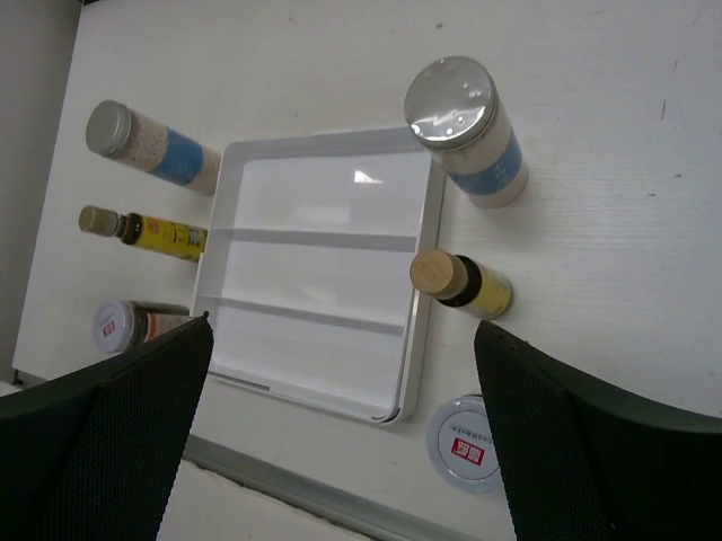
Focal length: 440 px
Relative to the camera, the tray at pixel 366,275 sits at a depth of 448mm.
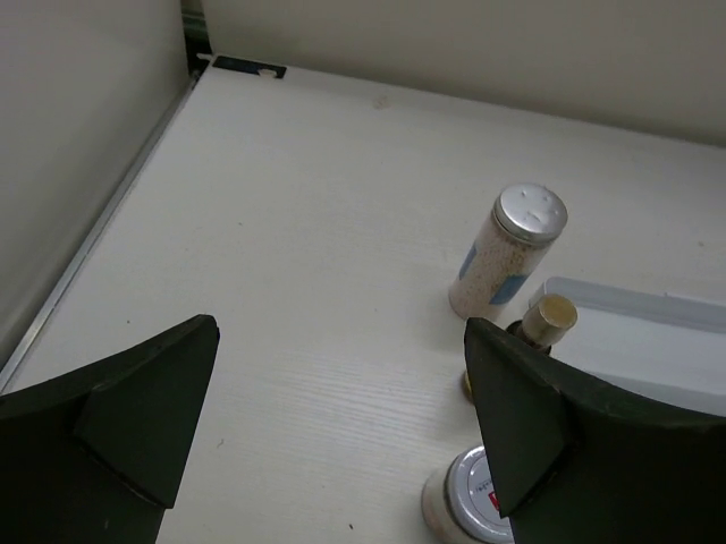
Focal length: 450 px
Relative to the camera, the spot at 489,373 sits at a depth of 123mm.
